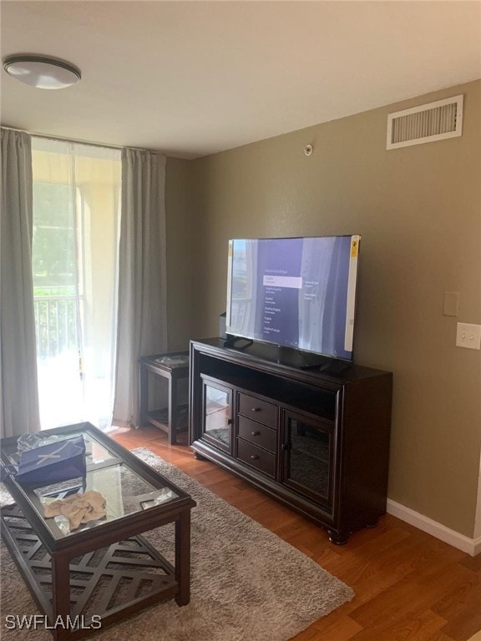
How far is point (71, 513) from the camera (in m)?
1.92
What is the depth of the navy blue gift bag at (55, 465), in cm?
222.9
